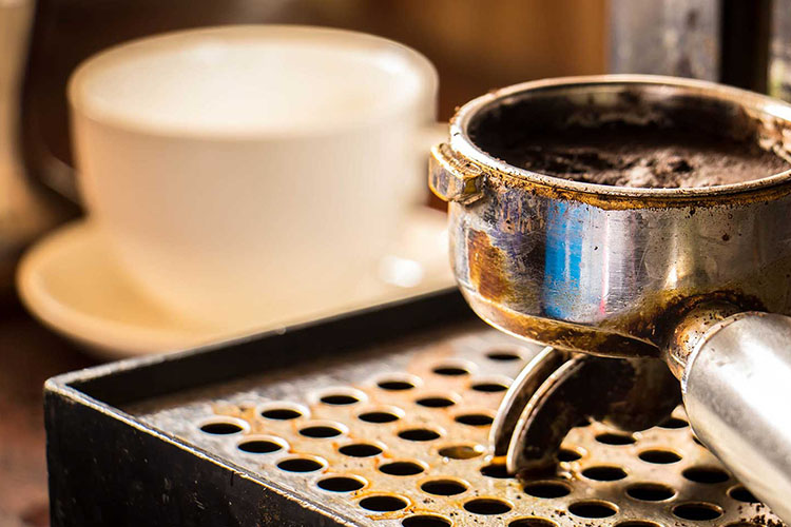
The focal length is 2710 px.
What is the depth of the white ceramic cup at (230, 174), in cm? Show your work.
Endpoints: (70, 114), (437, 114)
True span ≈ 9.8 cm
Span in the image = 437 − 70 = 367 px
Distance = focal length × true span ÷ span in the image = 2710 × 9.8 ÷ 367 = 72.4 cm
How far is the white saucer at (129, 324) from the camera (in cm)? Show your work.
Endpoints: (16, 291), (451, 272)
True span ≈ 12.2 cm
Span in the image = √((451 − 16)² + (291 − 272)²) = 435 px
Distance = focal length × true span ÷ span in the image = 2710 × 12.2 ÷ 435 = 76.0 cm
